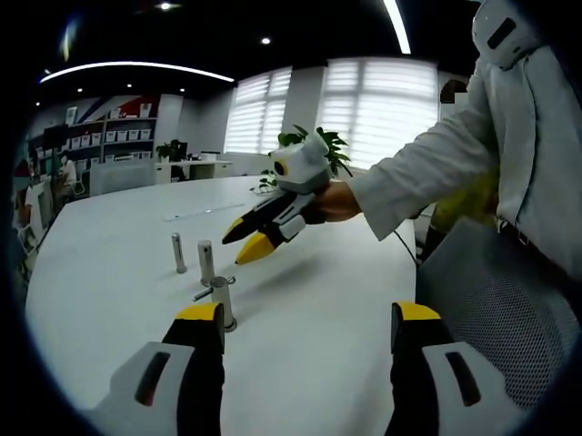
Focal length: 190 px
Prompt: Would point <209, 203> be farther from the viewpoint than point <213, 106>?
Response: nope

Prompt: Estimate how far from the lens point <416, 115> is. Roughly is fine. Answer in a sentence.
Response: In camera coordinates, point <416, 115> has a depth of 1861 mm.

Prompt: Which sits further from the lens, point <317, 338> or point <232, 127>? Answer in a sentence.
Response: Between point <317, 338> and point <232, 127>, the one that lies farther from the camera is point <232, 127>.

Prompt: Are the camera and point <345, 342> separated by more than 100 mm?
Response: yep

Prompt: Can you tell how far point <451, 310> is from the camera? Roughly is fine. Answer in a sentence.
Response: The image puts point <451, 310> at a depth of 208 mm.

